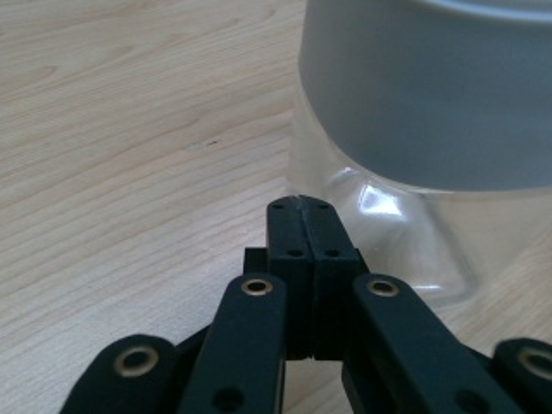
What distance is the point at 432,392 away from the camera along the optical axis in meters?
0.049

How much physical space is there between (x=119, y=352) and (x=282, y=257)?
3.8cm

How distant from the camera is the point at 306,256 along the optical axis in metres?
0.084

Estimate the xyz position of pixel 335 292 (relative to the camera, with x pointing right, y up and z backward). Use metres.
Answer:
(0.013, -0.019, -0.083)

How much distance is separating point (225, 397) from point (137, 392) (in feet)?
0.040

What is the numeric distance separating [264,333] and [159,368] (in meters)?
0.017

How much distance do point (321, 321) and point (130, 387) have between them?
1.75 inches

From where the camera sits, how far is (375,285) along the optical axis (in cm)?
7.5

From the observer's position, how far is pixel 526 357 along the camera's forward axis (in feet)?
0.190

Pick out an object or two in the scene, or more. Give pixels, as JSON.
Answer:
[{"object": "broad grey band", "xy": [454, 95]}, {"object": "jar", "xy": [413, 233]}]

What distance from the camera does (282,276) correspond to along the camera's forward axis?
0.083 metres

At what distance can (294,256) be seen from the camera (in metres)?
0.086

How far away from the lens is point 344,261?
0.082 metres

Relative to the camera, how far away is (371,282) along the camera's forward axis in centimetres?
7.6

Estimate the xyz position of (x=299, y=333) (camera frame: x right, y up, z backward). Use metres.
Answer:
(0.005, -0.029, -0.085)
